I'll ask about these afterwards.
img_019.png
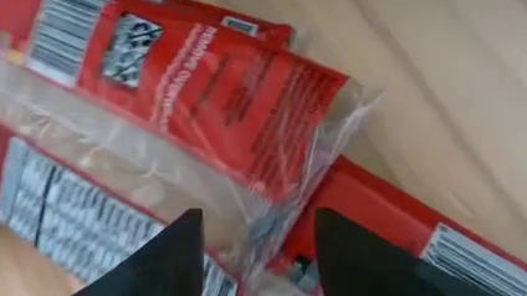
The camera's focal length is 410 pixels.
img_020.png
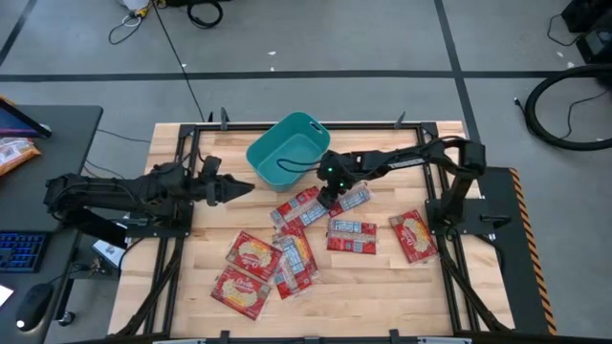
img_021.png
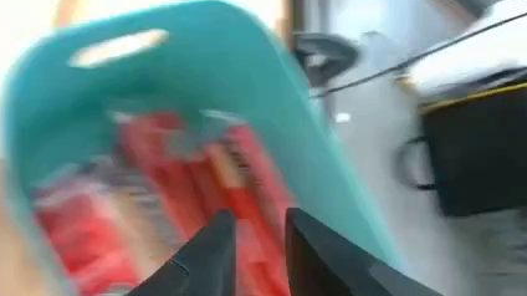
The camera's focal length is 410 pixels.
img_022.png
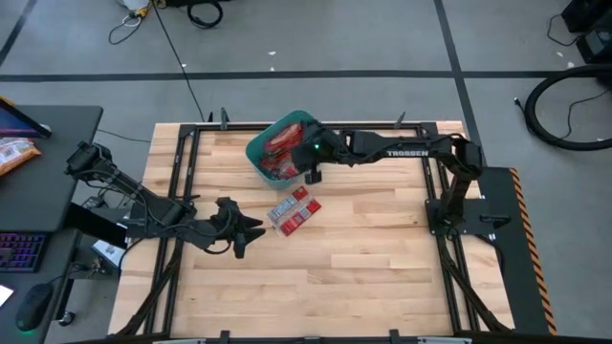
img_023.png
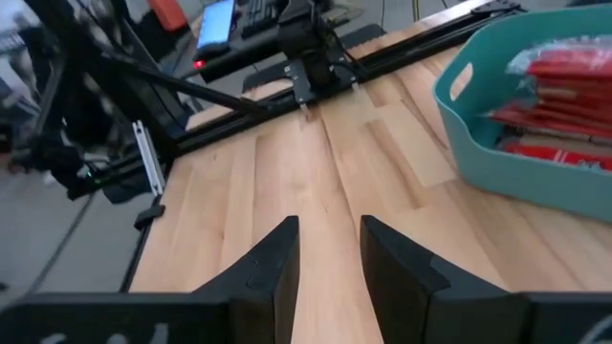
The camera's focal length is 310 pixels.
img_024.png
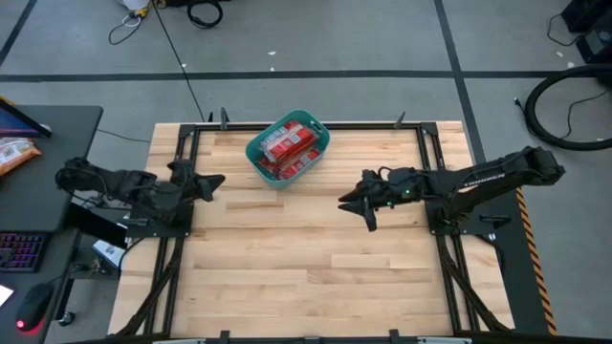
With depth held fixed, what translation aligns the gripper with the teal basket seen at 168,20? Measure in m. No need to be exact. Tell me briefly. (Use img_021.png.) 0.04m left and 0.05m up, roughly.
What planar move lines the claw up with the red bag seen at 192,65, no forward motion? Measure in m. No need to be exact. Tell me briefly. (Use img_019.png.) 0.02m left and 0.04m up in the gripper's own frame.
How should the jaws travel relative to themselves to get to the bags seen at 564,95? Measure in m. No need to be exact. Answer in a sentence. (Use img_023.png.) 0.22m right, 0.02m up and 0.19m forward to get there.
